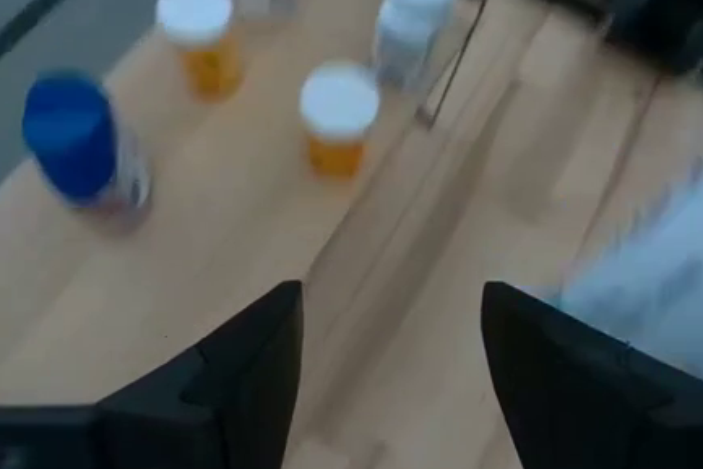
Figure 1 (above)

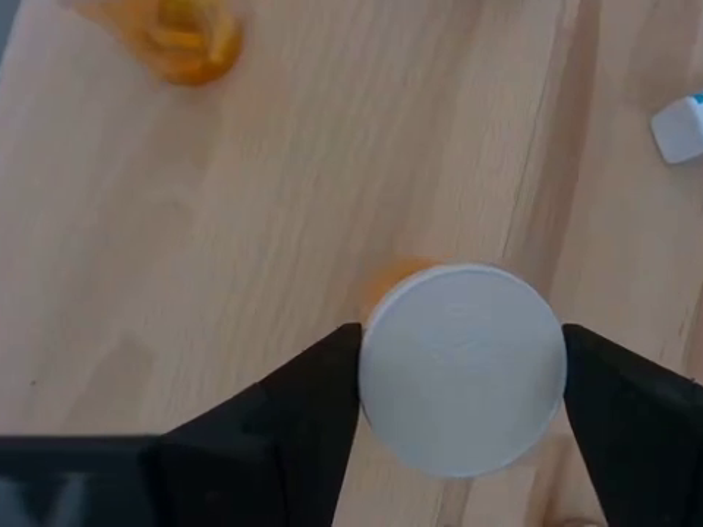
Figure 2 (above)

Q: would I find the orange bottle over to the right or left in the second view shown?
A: left
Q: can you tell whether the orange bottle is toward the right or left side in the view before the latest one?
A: left
